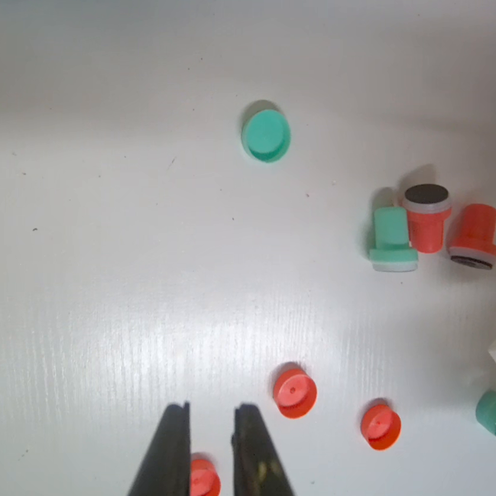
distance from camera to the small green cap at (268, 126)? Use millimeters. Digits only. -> 217
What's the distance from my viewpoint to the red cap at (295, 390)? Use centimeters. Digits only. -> 24.5
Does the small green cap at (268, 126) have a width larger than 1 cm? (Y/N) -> Y
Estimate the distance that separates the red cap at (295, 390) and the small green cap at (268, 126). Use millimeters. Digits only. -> 151
